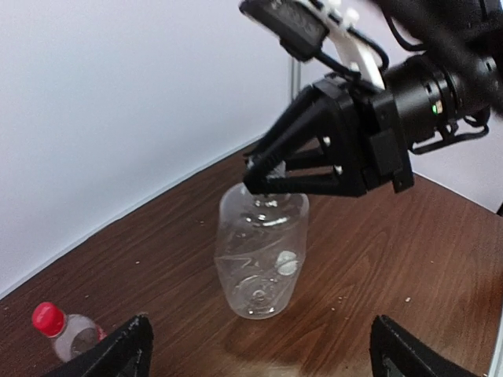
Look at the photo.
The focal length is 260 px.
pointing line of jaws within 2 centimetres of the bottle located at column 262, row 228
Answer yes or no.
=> yes
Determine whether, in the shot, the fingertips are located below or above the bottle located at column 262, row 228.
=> below
